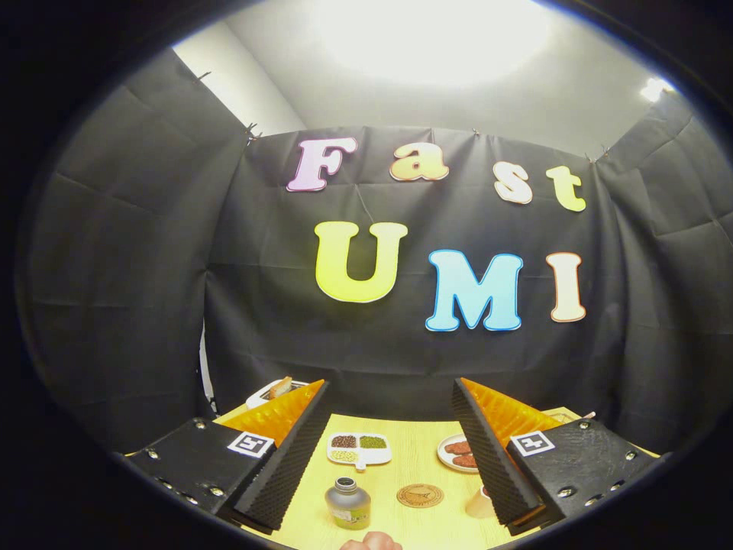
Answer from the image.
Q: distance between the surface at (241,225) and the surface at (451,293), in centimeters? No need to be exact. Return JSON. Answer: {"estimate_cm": 85}
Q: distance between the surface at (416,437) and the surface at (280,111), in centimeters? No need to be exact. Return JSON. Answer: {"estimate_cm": 254}
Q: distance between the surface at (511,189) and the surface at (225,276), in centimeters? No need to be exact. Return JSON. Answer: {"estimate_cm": 120}
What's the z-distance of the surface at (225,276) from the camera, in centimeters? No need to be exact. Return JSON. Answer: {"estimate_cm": 86}
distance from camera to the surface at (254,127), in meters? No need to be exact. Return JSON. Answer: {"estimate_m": 1.10}
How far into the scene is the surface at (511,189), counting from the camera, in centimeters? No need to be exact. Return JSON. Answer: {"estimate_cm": 84}
